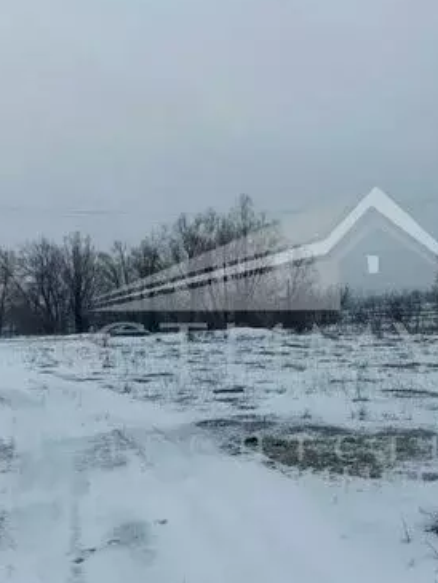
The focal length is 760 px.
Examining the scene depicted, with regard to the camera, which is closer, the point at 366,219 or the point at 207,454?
the point at 207,454

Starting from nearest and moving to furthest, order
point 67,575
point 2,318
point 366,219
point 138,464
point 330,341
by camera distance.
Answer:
point 67,575 → point 138,464 → point 330,341 → point 366,219 → point 2,318

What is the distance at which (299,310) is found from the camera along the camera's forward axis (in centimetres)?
4985

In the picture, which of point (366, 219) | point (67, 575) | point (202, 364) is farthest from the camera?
point (366, 219)

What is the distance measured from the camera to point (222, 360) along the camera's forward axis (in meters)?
23.4

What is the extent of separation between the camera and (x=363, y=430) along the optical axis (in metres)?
9.85

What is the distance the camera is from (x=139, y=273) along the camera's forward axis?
225 feet

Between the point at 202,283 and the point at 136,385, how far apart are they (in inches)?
1559

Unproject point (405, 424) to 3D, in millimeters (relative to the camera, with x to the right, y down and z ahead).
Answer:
(2588, 1846, 10227)

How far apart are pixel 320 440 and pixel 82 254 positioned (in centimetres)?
6492

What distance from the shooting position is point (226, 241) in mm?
61690

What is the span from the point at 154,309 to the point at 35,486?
174ft

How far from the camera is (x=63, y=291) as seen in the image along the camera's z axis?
72.4 meters

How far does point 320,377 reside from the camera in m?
16.5

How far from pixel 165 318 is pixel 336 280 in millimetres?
16048

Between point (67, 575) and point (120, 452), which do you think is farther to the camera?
point (120, 452)

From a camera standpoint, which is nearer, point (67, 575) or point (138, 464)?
point (67, 575)

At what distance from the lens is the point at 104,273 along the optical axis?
72.0 m

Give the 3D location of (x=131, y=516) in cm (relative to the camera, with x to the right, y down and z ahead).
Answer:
(-71, 184, 617)

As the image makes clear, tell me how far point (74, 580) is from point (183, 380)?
40.5 feet

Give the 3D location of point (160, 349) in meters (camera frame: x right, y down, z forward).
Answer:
(-2.31, 2.33, 30.67)

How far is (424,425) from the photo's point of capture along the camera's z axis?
10.0 meters

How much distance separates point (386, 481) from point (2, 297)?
6887 centimetres
